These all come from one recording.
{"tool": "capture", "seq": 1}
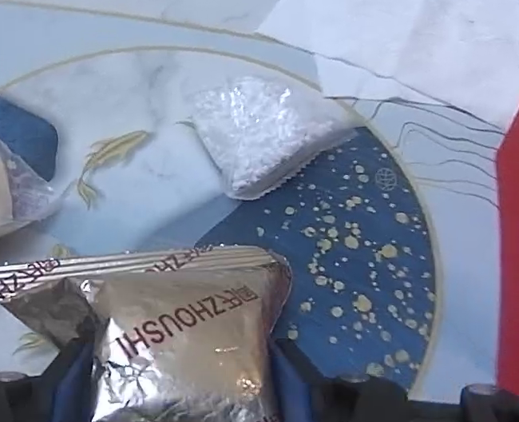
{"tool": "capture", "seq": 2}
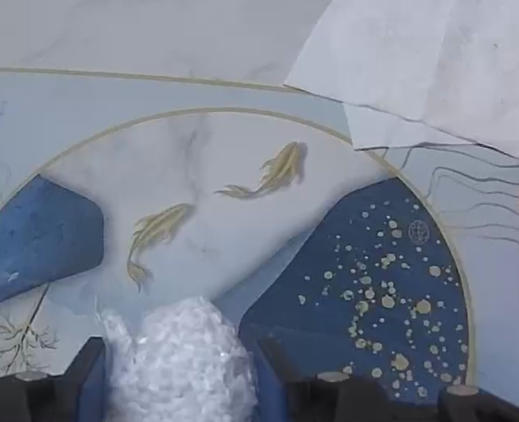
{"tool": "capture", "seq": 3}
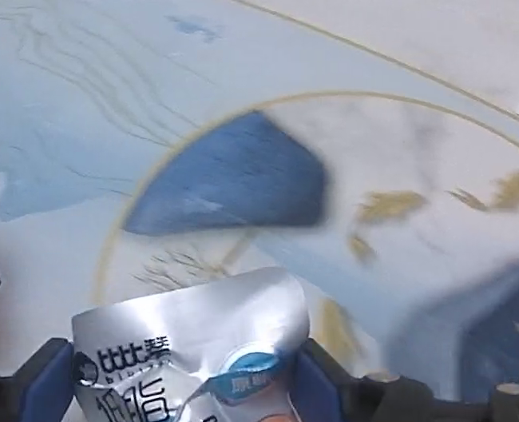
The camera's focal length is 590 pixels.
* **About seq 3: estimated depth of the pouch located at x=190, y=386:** 127 mm
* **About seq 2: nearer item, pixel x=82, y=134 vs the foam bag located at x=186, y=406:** The foam bag located at x=186, y=406
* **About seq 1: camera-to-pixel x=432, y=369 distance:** 219 mm
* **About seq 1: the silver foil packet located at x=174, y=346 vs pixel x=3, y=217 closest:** The silver foil packet located at x=174, y=346
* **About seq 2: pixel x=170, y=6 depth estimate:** 396 mm
